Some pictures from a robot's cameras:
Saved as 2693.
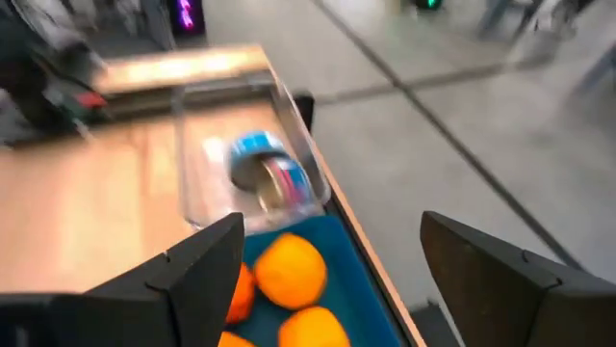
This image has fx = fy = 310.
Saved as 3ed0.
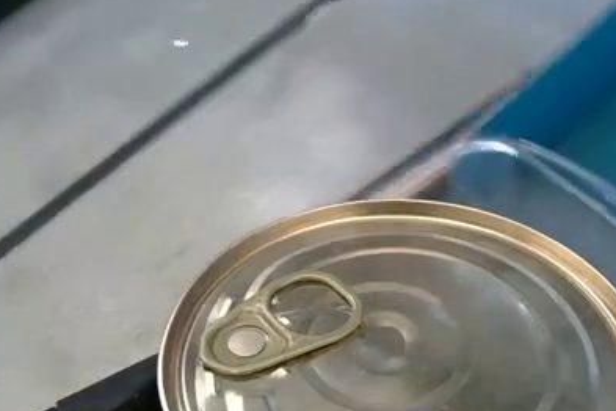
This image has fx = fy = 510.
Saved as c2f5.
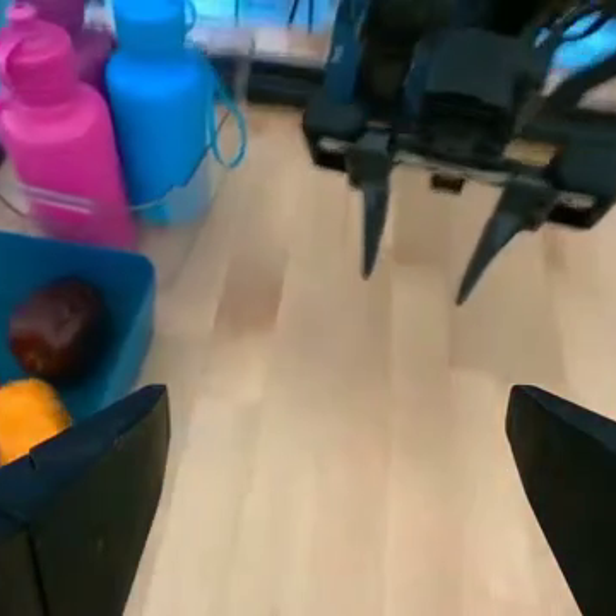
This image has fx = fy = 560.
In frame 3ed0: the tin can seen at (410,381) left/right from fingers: Right by 0.2 cm.
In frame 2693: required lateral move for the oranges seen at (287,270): Left.
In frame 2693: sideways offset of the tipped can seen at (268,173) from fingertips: Left by 5.8 cm.
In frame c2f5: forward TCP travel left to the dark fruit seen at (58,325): 25.0 cm.
